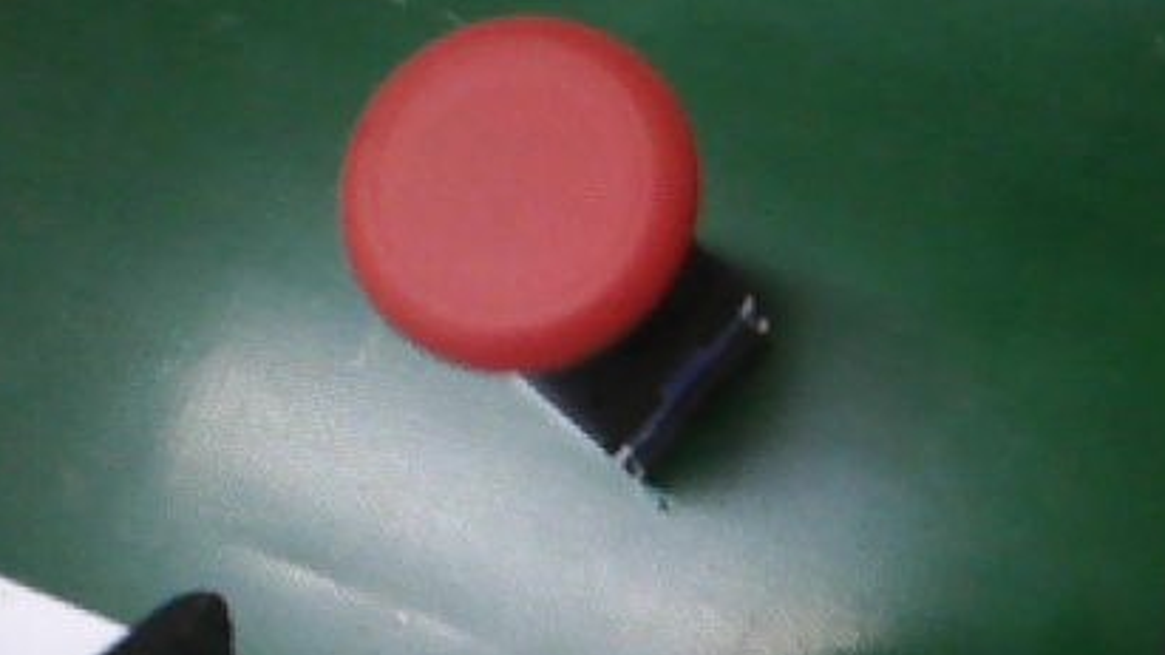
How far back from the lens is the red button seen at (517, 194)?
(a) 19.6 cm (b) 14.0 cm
b
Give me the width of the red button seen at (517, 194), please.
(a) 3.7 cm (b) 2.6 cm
a
